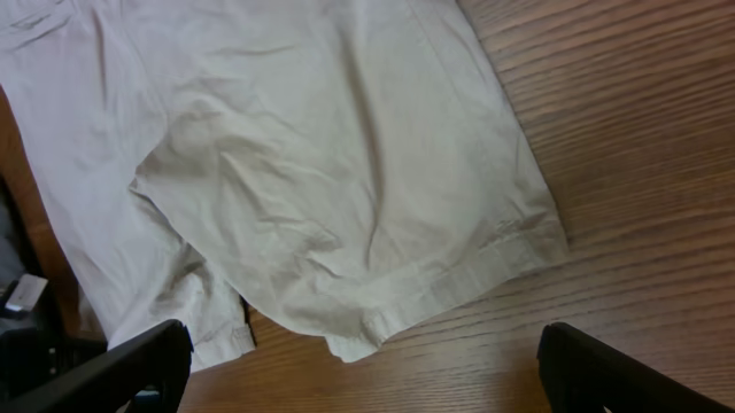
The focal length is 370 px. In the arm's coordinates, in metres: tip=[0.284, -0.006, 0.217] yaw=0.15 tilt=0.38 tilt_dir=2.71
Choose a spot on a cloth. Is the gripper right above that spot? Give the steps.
Cloth: at (279, 137)
Going straight down, the gripper lands at: (453, 189)
Offset right in the image ≈ -0.162 m
Offset up in the image ≈ 0.039 m
Image right, in the arm's axes = (cos(yaw), sin(yaw)) = (cos(0.15), sin(0.15)) = (0.989, 0.149)
Image up, in the arm's axes = (-sin(yaw), cos(yaw)) = (-0.149, 0.989)
Move = offset right × image right + offset up × image up = -0.162 × (0.989, 0.149) + 0.039 × (-0.149, 0.989) = (-0.166, 0.014) m
Target = tip + move = (0.284, -0.006) + (-0.166, 0.014) = (0.118, 0.008) m
Length of the move = √((-0.166)² + 0.014²) = 0.167 m
Lined up (within 0.02 m)? 0.167 ≥ 0.02, so no
